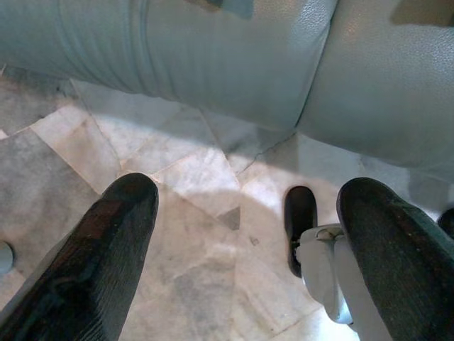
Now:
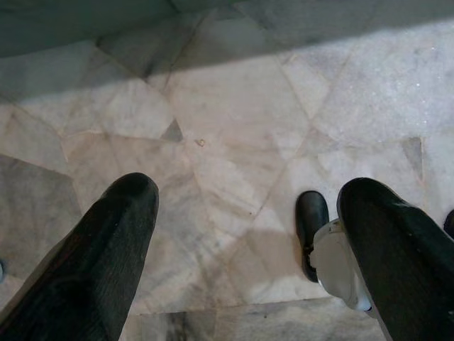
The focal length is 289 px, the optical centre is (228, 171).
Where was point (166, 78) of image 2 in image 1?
[247, 164]
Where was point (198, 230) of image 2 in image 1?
[215, 320]
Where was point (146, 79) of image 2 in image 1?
[227, 155]
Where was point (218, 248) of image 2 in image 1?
out of view
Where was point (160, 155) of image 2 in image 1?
[210, 234]
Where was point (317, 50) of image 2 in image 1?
hidden
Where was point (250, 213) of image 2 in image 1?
[272, 329]
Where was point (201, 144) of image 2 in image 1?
[254, 243]
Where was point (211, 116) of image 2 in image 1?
[274, 222]
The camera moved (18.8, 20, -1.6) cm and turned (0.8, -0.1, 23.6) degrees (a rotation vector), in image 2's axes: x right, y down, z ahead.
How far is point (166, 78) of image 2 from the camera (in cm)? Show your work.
Match in image 1: (247, 164)
Lens distortion: small
Without the rotation = (247, 164) rotated by (-0.8, 0.1, -23.6) degrees = (244, 161)
Disparity in y = 161 - 78 = 83 px
Pixels from centre = 161 - 171 = -10 px
Depth = (focal length × move down - pixels from centre × move ahead) / disparity = (289 × 20 - (-10) × (-1.6)) / 83 = (5780 - 16) / 83 = 5764 / 83 = 69.4 cm
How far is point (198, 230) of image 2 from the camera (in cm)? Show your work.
Match in image 1: (215, 320)
Lens distortion: small
Without the rotation = (215, 320) rotated by (-0.8, 0.1, -23.6) degrees = (277, 318)
Disparity in y = 318 - 230 = 88 px
Pixels from centre = 318 - 171 = 147 px
Depth = (focal length × move down - pixels from centre × move ahead) / disparity = (289 × 20 - 147 × (-1.6)) / 88 = (5780 - (-235.2)) / 88 = 6015.2 / 88 = 68.4 cm
